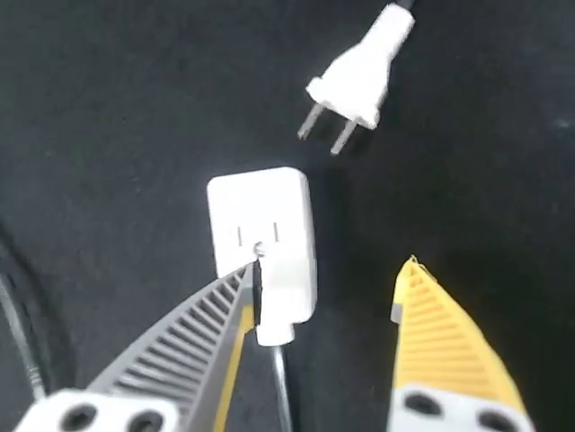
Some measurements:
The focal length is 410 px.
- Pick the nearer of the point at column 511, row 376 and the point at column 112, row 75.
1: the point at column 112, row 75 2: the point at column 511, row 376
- 2
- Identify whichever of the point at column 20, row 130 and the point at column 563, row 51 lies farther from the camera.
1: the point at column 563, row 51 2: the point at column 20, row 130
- 2
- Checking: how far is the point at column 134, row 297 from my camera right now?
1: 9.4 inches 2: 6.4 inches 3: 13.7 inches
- 2
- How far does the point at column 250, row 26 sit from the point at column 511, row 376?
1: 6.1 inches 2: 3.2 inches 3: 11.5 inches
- 1
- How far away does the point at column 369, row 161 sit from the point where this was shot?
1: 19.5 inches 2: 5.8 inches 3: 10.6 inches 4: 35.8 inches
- 2
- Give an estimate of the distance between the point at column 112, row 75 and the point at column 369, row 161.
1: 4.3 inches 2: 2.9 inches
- 1
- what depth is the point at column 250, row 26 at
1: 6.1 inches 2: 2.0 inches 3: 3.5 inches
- 1
